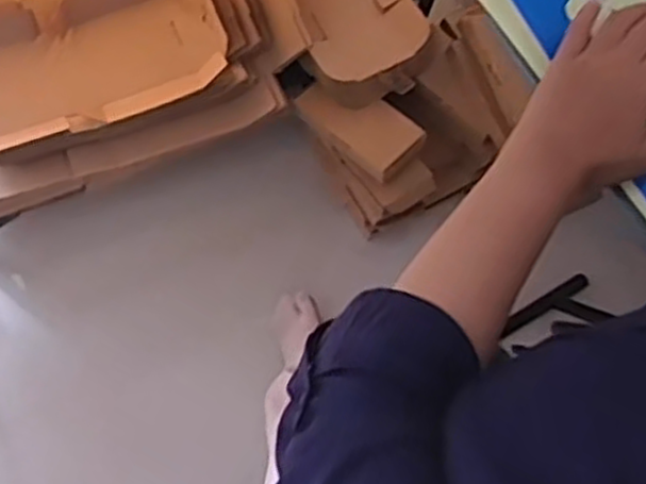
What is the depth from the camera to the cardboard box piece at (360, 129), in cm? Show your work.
Opposite edges: (308, 88), (408, 164)
Physical size parallel to the image plane ≈ 20.2 cm
Apparent size = √((408 − 308)² + (164 − 88)²) = 126 px
Focal length ≈ 800 px
Depth = focal length × physical size / apparent size = 800 × 20.2 / 126 = 128.3 cm
